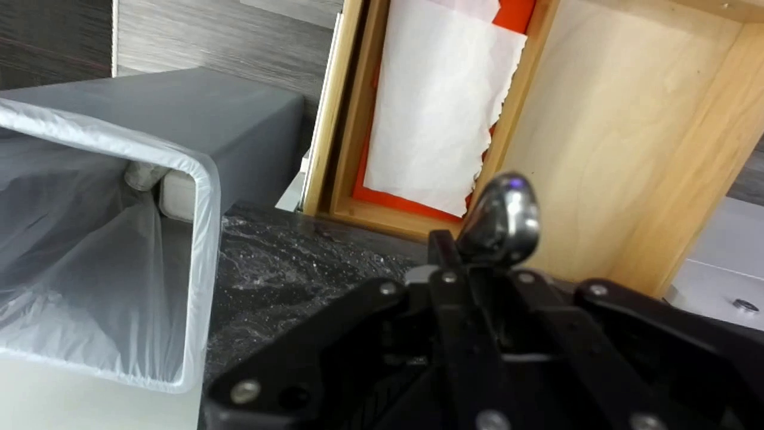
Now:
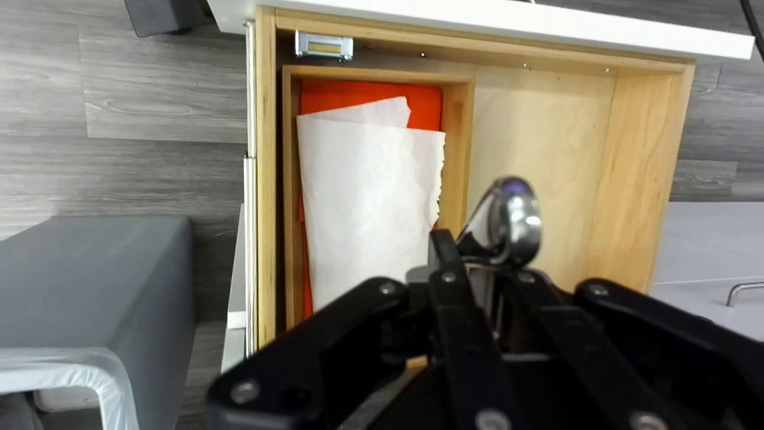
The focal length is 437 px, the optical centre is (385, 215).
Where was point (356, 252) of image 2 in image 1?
[414, 130]
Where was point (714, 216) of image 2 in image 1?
out of view
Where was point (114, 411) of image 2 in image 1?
[204, 199]
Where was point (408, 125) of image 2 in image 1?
[494, 21]
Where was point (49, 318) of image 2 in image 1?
[176, 126]
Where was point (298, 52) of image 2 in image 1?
out of view
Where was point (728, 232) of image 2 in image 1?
out of view
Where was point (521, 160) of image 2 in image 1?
[602, 90]
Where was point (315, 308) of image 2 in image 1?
[368, 168]
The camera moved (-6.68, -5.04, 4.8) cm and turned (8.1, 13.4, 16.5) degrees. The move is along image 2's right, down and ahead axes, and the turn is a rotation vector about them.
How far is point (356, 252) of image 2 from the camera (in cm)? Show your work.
In image 1: (414, 130)
Lens distortion: small
With the camera's turn undone = (414, 130) rotated by (-8.1, -13.4, -16.5) degrees = (296, 201)
Disparity in x = 296 - 356 = -60 px
Pixels from centre = 296 - 385 = -89 px
Depth = (focal length * move right - pixels from centre * move ahead) / disparity = (437 * (-6.68) - (-89) * 4.8) / (-60) = (-2919.16 - (-427.2)) / (-60) = -2491.96 / (-60) = 41.5 cm
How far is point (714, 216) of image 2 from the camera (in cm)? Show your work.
In image 1: out of view, so can't triangulate
Estimated depth: about 121.7 cm
